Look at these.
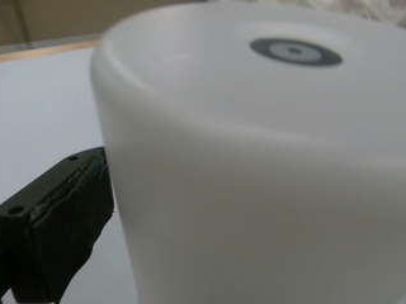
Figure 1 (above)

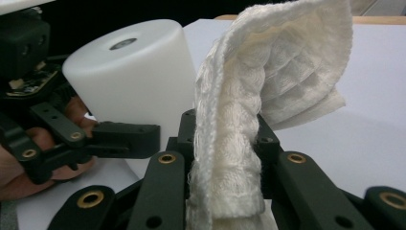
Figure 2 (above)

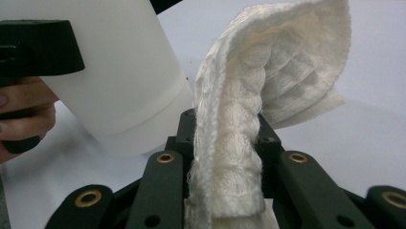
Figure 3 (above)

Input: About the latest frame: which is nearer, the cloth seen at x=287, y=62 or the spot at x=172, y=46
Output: the cloth seen at x=287, y=62
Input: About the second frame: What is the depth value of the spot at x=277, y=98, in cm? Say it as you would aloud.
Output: twelve centimetres
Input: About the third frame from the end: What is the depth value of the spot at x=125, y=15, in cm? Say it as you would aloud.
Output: one hundred forty-nine centimetres
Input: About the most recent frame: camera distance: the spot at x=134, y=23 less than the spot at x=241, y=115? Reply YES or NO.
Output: NO
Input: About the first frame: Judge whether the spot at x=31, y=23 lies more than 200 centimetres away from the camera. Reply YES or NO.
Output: NO
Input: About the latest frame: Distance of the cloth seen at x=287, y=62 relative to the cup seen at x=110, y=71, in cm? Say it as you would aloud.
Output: nine centimetres
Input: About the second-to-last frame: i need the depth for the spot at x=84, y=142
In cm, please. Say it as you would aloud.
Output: thirteen centimetres
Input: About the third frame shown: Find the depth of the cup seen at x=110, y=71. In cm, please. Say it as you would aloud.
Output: eleven centimetres
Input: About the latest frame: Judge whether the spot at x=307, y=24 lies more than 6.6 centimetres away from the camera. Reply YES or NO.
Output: YES
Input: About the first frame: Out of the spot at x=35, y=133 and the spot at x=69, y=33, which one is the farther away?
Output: the spot at x=69, y=33
